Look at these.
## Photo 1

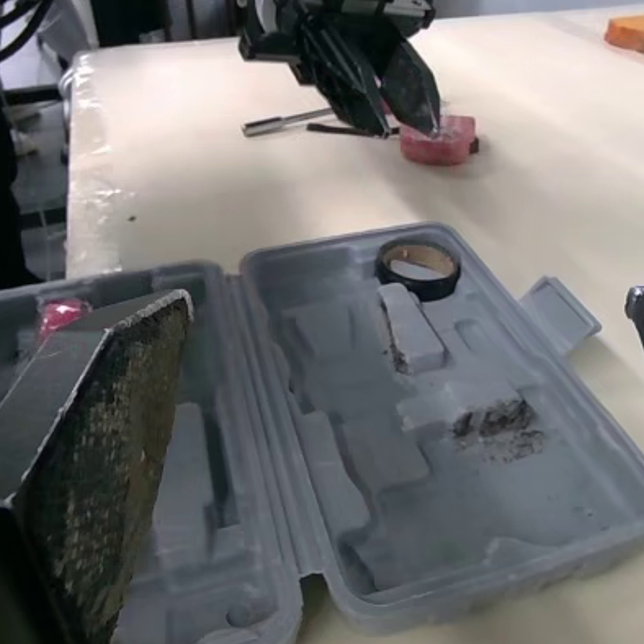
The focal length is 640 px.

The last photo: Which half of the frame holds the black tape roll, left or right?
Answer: Right.
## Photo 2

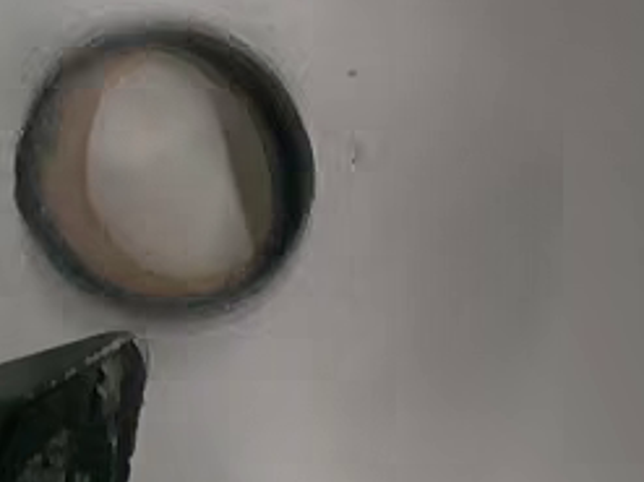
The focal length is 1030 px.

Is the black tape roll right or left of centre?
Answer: Left.
